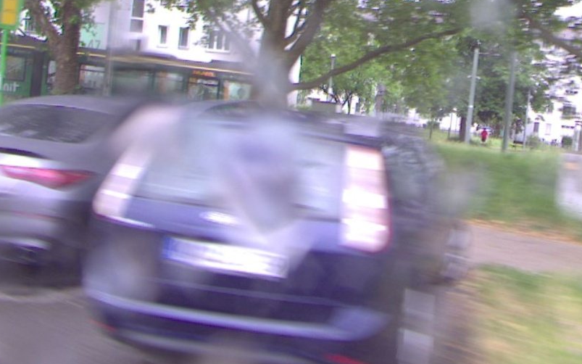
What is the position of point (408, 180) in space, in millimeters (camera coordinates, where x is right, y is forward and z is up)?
(700, 4206, 11)

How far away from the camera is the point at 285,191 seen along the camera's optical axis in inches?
148

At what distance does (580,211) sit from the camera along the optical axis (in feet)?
31.6

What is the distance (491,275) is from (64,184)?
382cm

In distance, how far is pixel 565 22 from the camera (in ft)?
66.0

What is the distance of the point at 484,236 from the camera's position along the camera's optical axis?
923 cm

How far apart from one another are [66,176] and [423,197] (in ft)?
8.93

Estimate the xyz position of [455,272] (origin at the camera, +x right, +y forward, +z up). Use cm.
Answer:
(157, 668, -83)

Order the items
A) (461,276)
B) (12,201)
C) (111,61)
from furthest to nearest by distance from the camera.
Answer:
(111,61)
(461,276)
(12,201)

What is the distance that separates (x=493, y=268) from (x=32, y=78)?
116ft

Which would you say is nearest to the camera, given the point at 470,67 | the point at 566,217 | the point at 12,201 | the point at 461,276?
the point at 12,201

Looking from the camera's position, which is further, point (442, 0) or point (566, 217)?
point (442, 0)

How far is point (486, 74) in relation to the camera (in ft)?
162

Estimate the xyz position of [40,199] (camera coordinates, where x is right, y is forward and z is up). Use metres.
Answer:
(-1.76, 5.54, -0.11)

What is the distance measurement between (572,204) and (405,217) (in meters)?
6.80

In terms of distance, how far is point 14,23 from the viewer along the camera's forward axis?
614 inches

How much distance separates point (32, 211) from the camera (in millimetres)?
5496

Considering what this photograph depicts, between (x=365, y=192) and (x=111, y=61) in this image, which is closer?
(x=365, y=192)

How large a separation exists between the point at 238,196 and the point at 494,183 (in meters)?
8.80

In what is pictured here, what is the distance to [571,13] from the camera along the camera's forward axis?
1939 cm

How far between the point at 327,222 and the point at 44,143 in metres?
3.23

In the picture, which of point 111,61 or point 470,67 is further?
point 470,67

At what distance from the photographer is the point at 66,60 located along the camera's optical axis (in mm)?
25484
